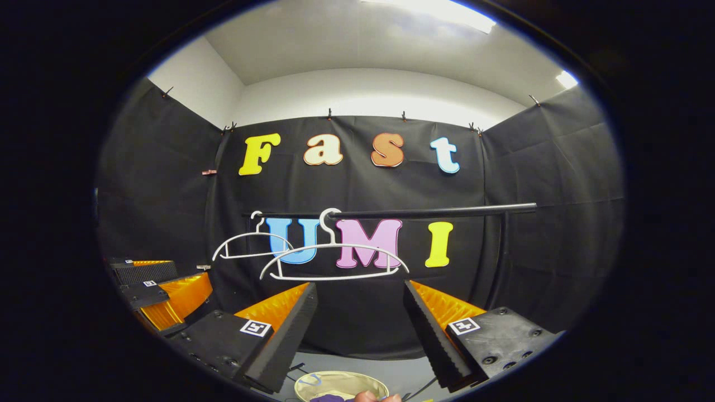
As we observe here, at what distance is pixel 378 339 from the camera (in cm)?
86.0

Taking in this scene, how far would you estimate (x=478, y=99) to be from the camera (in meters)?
1.389

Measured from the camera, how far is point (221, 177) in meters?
0.928

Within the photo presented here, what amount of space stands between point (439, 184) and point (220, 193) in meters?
1.407

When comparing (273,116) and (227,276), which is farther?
(273,116)

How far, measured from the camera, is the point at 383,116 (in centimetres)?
108.4

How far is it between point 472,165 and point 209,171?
5.978ft

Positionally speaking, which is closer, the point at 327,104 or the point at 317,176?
the point at 317,176

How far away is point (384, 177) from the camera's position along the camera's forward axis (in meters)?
1.004

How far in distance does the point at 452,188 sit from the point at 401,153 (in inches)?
16.10

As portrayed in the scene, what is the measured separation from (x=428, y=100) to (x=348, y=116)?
2.955 ft

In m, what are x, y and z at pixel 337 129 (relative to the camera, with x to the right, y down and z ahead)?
(-0.136, -0.552, 1.042)

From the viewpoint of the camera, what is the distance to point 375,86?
4.383 ft

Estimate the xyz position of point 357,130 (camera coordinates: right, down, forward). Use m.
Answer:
(-0.004, -0.534, 1.041)

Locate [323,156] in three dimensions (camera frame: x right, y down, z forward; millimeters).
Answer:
(-209, -331, 1005)

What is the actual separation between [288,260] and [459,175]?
120.5 cm

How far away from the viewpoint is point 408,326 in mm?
882

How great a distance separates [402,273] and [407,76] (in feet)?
6.804

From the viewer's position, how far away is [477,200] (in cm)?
102.0

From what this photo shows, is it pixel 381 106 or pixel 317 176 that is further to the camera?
pixel 381 106

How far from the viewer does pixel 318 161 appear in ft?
3.271
